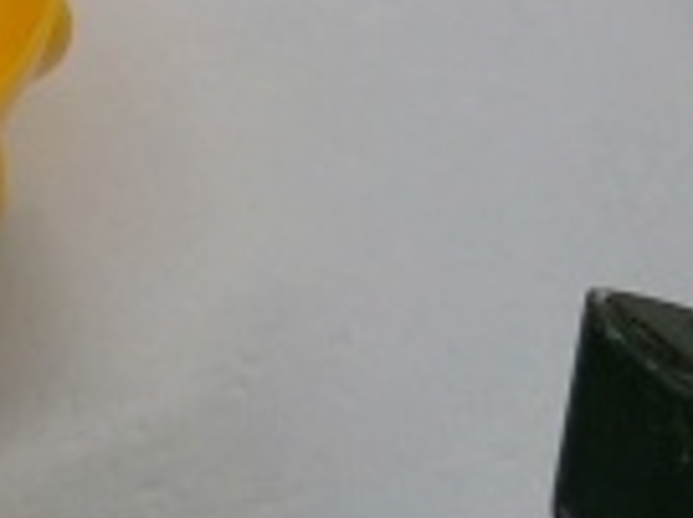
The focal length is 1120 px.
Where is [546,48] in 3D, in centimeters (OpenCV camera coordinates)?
(3.7, -4.0, 23.3)

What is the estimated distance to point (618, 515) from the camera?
4.02 inches

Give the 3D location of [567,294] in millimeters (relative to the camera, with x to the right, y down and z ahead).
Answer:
(36, 7, 199)

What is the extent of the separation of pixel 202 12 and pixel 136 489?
0.312 ft

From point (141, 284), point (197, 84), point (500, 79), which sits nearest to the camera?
point (141, 284)

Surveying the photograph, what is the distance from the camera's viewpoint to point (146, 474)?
15.3 cm

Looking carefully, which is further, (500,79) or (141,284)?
(500,79)

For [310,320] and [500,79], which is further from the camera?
[500,79]

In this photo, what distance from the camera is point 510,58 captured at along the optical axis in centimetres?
22.8

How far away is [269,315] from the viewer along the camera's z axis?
17.6 cm

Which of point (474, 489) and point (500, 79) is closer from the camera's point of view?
point (474, 489)

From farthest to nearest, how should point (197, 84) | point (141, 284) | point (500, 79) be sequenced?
point (500, 79) > point (197, 84) > point (141, 284)

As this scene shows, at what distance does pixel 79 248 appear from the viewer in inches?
6.71

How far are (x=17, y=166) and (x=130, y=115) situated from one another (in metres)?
0.023

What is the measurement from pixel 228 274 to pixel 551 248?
0.195 feet

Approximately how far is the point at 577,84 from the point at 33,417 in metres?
0.129

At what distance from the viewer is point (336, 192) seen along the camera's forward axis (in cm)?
19.4

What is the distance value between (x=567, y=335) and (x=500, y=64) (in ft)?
0.195

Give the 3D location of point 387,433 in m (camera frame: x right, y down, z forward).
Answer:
(0.006, 0.027, 0.171)

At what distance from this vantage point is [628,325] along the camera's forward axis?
0.105 m

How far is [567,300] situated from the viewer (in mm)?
198

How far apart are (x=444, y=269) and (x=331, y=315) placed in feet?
0.078

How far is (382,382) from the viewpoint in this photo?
0.176 metres
